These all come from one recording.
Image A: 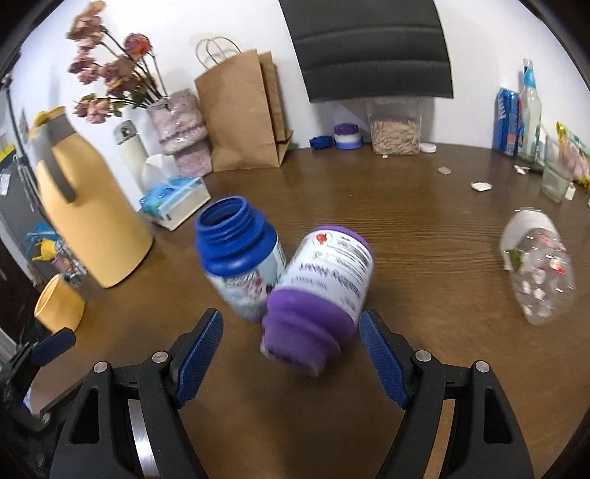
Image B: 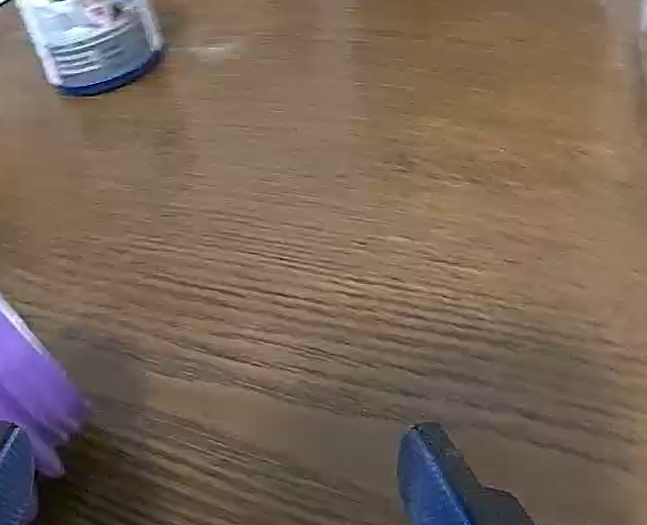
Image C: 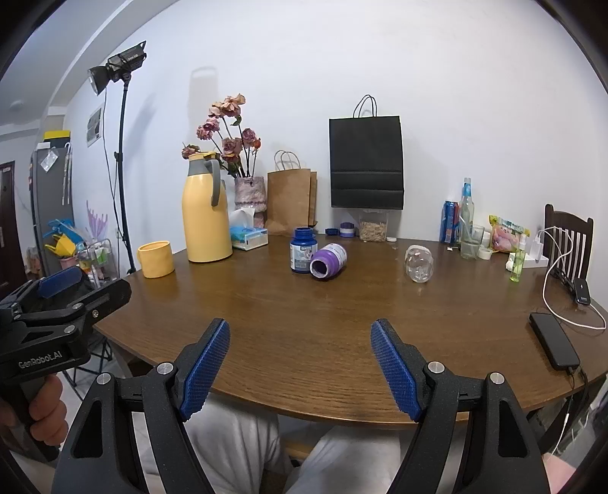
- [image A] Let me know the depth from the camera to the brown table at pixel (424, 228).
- I'd say 22.7 cm.
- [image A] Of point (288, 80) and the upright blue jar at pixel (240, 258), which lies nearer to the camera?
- The upright blue jar at pixel (240, 258) sits closer.
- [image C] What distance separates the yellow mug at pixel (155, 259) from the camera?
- It's about 50.9 cm away.
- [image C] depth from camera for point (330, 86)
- 75.0 cm from the camera.
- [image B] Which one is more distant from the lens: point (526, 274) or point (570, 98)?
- The farther one is point (570, 98).
